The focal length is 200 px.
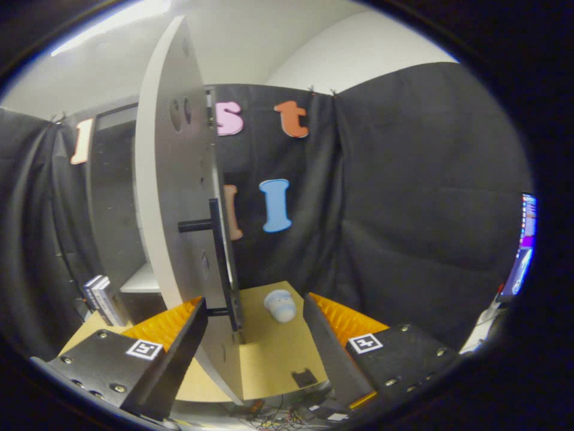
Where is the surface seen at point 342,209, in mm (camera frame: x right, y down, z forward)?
(332, -44, 1125)

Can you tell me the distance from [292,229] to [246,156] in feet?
1.642

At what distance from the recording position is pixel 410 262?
0.799 metres

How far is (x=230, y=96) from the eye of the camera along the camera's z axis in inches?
30.84

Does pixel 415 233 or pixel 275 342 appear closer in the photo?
pixel 275 342

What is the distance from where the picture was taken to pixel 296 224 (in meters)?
1.065

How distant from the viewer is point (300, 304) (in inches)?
33.28

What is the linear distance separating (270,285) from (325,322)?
1.013 m

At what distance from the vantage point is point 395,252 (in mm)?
874

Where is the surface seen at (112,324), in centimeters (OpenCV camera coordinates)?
(-74.3, 56.0, 45.7)

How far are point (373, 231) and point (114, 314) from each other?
52.56 inches

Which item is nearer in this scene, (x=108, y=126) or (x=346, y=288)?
(x=108, y=126)

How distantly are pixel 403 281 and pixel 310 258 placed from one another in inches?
22.35

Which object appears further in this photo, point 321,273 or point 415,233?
point 321,273

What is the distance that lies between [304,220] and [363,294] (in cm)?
64.5

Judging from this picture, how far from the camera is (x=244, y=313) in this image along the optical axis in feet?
2.452

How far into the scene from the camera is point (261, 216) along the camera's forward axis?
0.983 metres

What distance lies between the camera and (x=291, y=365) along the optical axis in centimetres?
44.5

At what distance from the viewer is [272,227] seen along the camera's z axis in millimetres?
1019

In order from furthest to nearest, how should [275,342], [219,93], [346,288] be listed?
[346,288]
[219,93]
[275,342]

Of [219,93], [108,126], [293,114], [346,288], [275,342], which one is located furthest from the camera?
[346,288]

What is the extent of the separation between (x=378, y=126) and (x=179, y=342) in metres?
1.118

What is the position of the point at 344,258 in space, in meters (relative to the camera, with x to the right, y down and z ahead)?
(0.369, 0.299, 1.167)
